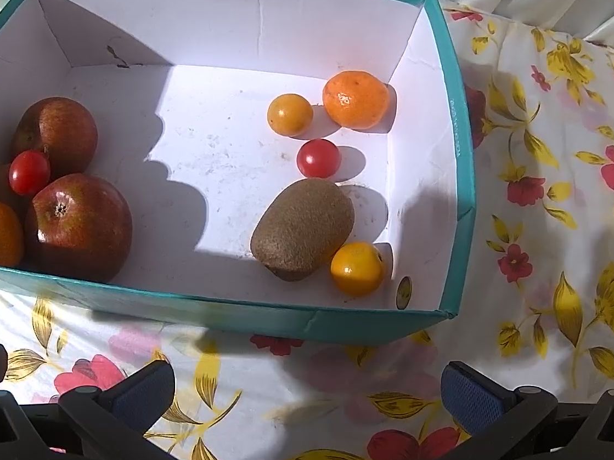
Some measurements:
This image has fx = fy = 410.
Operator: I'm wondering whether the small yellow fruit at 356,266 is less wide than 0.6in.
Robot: No
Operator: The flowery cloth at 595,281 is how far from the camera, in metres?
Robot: Approximately 0.282m
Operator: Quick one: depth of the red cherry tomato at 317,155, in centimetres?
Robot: Approximately 26.2cm
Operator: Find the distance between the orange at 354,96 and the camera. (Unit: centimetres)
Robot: Approximately 26.5cm
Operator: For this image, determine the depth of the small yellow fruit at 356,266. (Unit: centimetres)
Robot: Approximately 23.8cm
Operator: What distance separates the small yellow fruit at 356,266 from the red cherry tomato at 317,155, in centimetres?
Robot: Approximately 8.0cm
